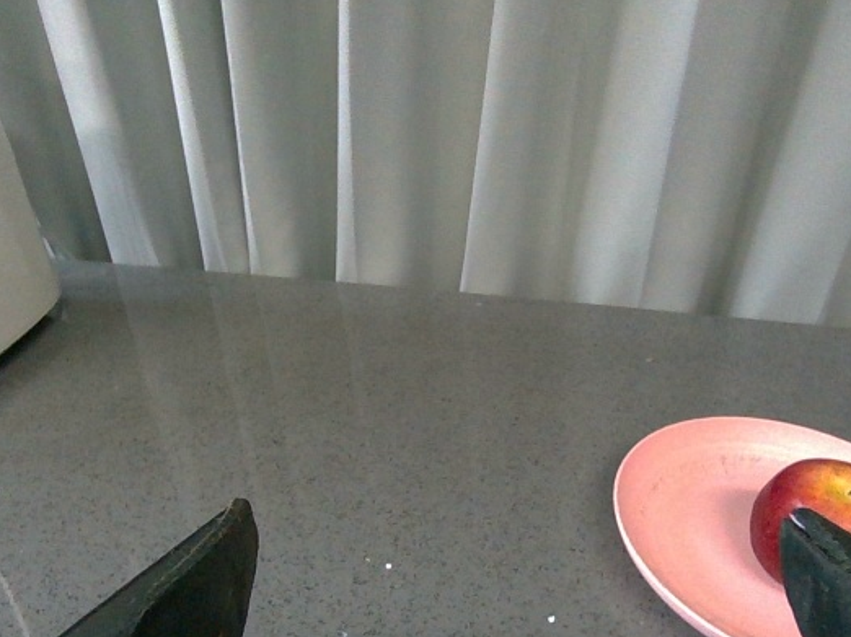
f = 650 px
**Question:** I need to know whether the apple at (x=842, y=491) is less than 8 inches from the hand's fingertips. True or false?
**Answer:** False

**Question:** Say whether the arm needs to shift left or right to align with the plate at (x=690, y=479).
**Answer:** Right

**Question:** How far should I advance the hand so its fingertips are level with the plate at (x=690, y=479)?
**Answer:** Approximately 11.9 inches

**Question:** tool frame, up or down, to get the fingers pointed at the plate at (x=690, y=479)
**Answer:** Down

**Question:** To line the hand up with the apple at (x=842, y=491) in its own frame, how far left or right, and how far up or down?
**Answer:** 8.3 inches right, then 6.4 inches down

